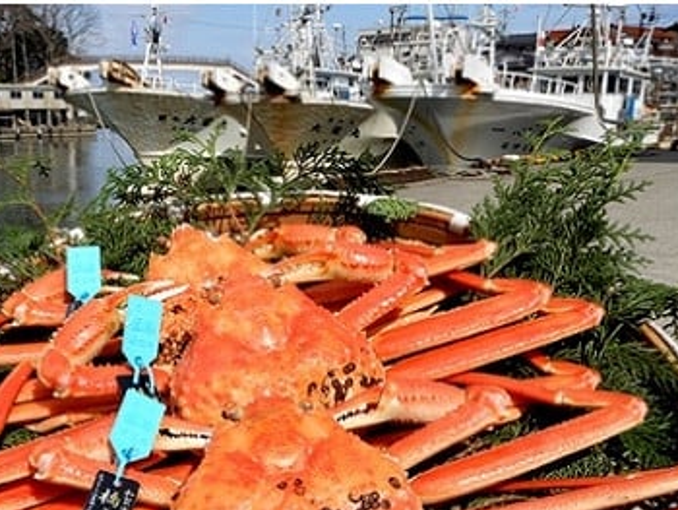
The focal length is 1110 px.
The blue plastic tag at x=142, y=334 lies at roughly 761 mm from the camera.
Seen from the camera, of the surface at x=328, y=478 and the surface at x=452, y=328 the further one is the surface at x=452, y=328.
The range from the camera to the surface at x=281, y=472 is 677 mm.
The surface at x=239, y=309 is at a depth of 789 mm.
